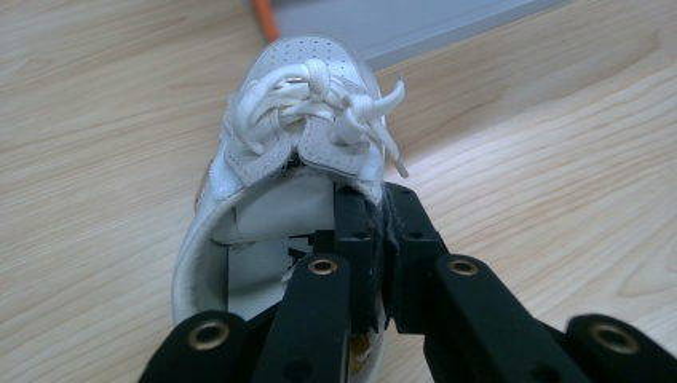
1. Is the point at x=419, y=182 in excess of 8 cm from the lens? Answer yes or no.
yes
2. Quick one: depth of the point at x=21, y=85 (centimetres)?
22.3 cm
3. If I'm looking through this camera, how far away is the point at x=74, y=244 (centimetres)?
18.2 cm
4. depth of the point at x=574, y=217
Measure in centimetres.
19.0 cm
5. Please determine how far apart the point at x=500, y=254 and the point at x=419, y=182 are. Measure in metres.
0.057 m
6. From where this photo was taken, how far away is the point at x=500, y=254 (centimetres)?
18.2 cm
